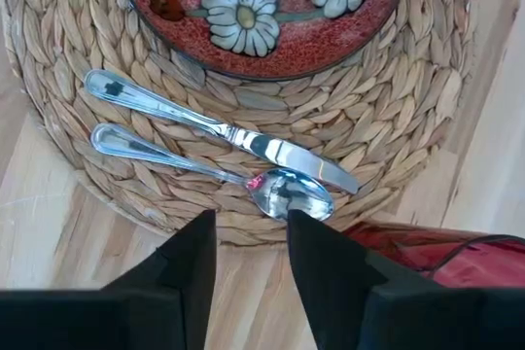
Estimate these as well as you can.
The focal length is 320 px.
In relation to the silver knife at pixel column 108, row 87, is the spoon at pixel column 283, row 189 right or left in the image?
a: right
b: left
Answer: a
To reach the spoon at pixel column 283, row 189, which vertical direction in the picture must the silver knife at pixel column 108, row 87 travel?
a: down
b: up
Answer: a
